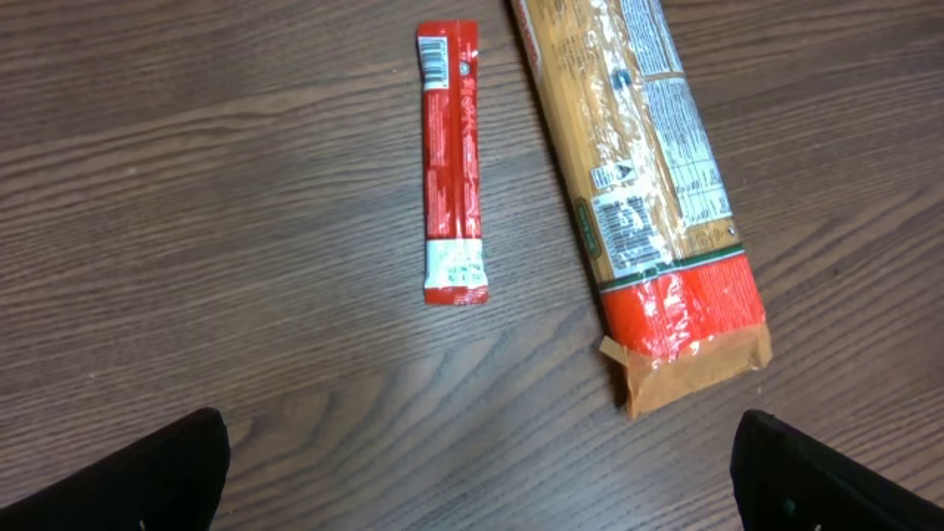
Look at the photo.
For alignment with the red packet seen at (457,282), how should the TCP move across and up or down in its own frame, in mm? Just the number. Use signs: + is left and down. [8, 45]
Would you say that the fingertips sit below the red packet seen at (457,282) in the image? yes
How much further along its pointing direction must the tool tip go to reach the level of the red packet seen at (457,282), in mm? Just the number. 150
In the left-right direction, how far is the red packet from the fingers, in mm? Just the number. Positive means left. 8
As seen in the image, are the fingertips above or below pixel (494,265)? below
